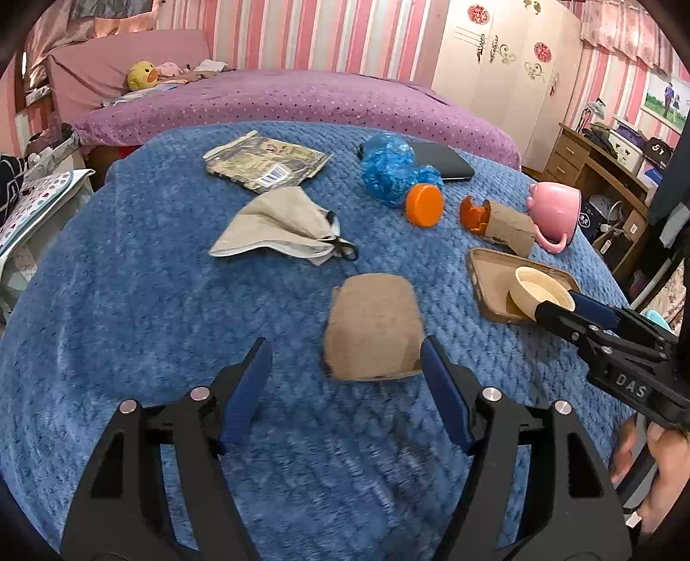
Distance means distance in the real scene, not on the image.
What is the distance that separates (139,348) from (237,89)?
111.6 cm

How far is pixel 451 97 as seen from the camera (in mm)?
1801

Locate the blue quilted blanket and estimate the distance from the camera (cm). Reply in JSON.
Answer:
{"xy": [130, 302], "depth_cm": 13.2}

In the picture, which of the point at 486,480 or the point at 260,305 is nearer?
the point at 486,480

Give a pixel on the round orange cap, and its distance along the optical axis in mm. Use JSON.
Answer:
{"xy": [425, 205], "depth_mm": 221}

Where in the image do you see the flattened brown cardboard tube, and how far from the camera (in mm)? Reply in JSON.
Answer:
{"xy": [373, 328], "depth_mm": 125}

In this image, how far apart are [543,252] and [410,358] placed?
0.791 ft

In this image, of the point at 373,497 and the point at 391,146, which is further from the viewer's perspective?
the point at 391,146

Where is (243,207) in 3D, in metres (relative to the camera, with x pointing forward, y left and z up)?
(0.212, 0.087, 0.058)

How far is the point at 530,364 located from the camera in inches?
5.72

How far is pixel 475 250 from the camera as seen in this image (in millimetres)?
211

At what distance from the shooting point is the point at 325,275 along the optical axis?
0.18 metres

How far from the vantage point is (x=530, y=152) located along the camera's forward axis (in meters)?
2.06

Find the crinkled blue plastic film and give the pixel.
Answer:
[390,171]

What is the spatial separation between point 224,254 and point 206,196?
0.315ft

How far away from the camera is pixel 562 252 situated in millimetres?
249

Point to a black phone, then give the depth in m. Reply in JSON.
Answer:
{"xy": [440, 160], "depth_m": 0.314}

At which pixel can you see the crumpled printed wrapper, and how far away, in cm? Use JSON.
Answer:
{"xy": [268, 162], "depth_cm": 25.1}

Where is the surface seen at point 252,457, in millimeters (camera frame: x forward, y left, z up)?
(90, 40, -78)

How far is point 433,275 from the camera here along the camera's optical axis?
190mm

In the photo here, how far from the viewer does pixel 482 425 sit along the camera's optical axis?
0.202 ft

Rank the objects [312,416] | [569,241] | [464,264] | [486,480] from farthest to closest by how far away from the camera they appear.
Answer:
[569,241] → [464,264] → [312,416] → [486,480]

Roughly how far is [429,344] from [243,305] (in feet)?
0.35
